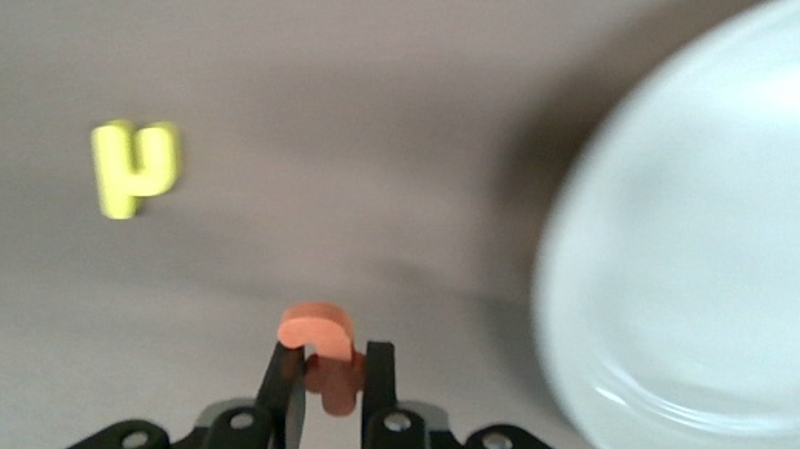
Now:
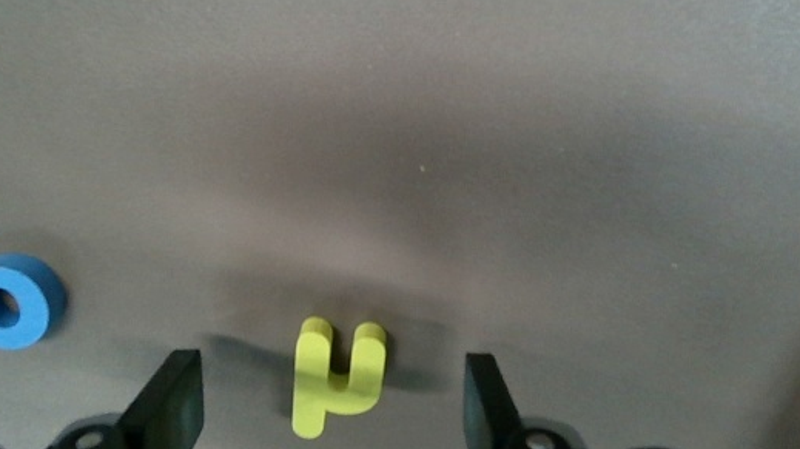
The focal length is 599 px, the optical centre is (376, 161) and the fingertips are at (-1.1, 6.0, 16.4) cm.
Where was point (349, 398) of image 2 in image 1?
[147, 183]
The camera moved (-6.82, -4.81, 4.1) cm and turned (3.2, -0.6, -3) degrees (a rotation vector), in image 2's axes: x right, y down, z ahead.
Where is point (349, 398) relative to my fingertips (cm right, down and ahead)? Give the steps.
Same point in image 1: (147, 183)
Lens distortion: small
With the camera's turn undone = (147, 183) rotated by (-3.2, 0.6, 3) degrees = (152, 205)
Disparity in x = 152 − 349 = -197 px
Pixels from centre = 152 − 376 = -224 px
Depth = (focal length × move right − pixels from centre × move ahead) / disparity = (599 × (-6.82) − (-224) × 4.1) / (-197) = (-4085.18 − (-918.4)) / (-197) = -3166.78 / (-197) = 16.1 cm
Right of the camera = (x − centre x) × depth / focal length = (349 − 376) × 16.1 / 599 = -0.7 cm
Down from the camera = (y − centre y) × depth / focal length = (398 − 161) × 16.1 / 599 = 6.4 cm
From the fingertips = (right, down, depth) − fingertips = (-0.7, 6.4, 16.1) − (-1.1, 6.0, 16.4) = (0.4, 0.4, -0.3) cm
Between the fingers? yes
